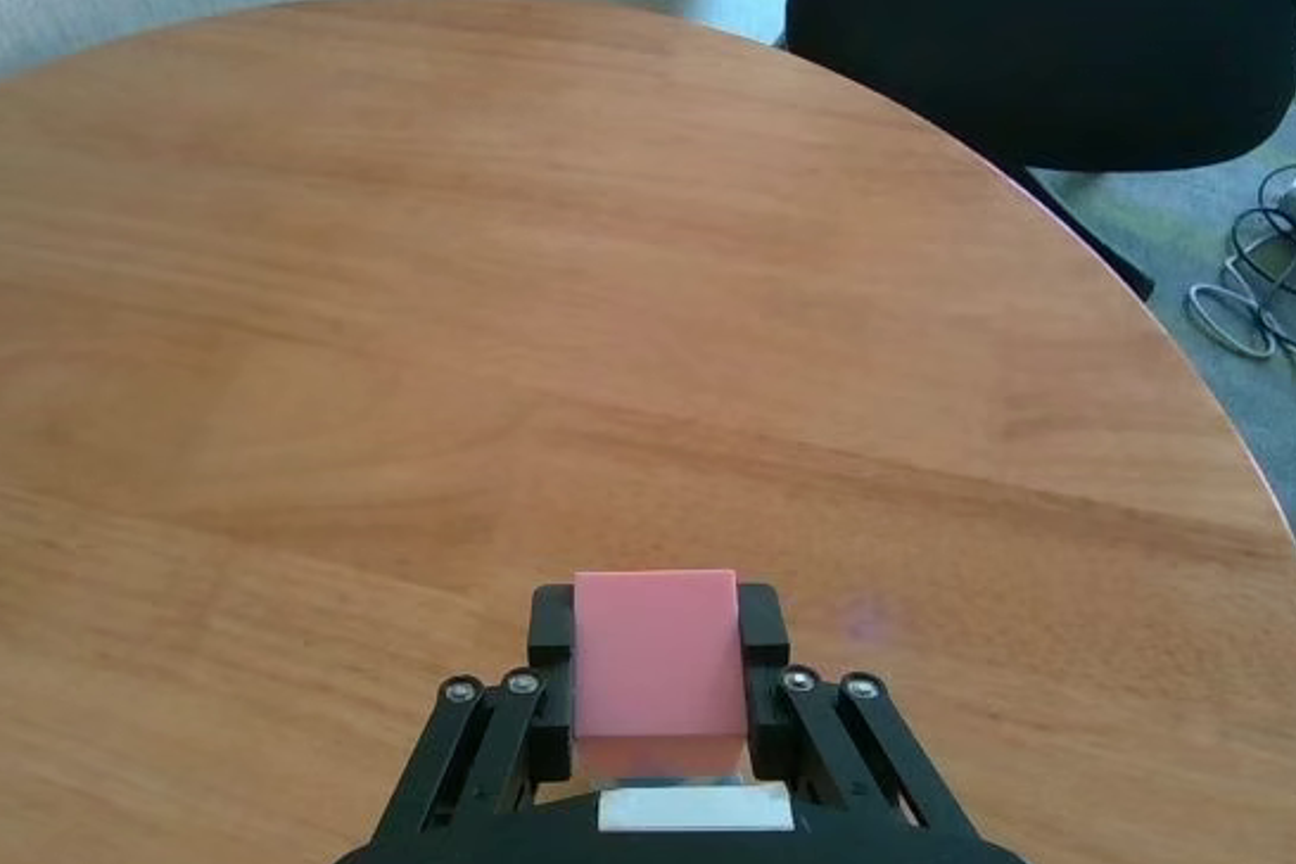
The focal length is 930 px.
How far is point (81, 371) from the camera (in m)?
0.326
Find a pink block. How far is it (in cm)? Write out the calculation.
Pixel: (658, 632)
Edge pixels: (578, 675), (742, 671)
Span in the image = sqrt((742 - 578)^2 + (675 - 671)^2) = 164 px
Physical span: about 2.8 cm
Depth = focal length * physical span / span in the image = 930 * 2.8 / 164 = 15.9 cm
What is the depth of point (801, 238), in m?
0.358
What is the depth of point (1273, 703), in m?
0.249
